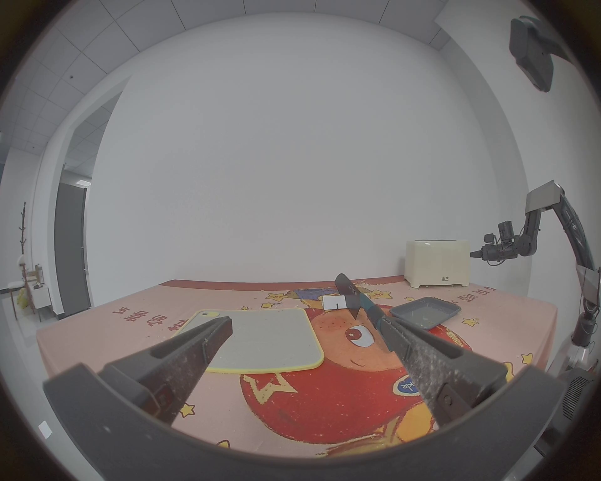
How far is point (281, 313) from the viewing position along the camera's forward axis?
1.159ft

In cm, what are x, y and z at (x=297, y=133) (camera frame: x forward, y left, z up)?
(63.5, 1.0, 46.1)

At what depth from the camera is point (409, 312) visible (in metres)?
0.31

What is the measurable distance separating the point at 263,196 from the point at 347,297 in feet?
1.58

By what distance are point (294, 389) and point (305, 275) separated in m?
0.49

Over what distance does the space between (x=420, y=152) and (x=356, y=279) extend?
2.345ft

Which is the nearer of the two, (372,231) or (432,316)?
(432,316)

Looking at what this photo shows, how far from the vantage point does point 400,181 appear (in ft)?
2.15

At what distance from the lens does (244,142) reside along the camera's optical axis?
2.051 feet

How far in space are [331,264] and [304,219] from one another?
0.21 meters

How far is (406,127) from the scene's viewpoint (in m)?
0.65

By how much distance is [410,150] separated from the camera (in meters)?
0.65

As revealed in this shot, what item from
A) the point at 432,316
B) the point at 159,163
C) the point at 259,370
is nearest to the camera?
the point at 259,370

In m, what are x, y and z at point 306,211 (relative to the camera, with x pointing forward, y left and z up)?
(0.639, -0.026, 0.112)

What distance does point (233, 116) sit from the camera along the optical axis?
62.1cm

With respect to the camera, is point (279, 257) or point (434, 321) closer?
point (434, 321)

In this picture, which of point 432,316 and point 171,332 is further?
point 432,316

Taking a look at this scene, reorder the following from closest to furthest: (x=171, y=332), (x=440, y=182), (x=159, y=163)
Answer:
(x=171, y=332), (x=159, y=163), (x=440, y=182)

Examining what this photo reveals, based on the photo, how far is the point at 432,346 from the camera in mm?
54

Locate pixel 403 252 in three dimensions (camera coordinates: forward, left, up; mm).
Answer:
(657, -465, -57)

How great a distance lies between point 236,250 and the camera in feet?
2.05

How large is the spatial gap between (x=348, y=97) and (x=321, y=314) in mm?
949

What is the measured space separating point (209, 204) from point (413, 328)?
730 mm
